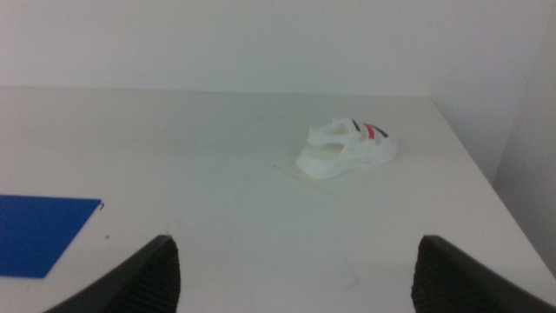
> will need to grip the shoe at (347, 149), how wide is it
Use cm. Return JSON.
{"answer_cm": 6.0}
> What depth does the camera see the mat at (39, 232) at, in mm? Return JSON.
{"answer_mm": 351}
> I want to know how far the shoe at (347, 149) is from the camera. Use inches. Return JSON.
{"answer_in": 17.0}
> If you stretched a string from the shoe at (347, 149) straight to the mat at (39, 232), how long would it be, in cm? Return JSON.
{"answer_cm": 30.8}
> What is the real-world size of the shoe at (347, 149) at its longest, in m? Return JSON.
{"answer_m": 0.107}
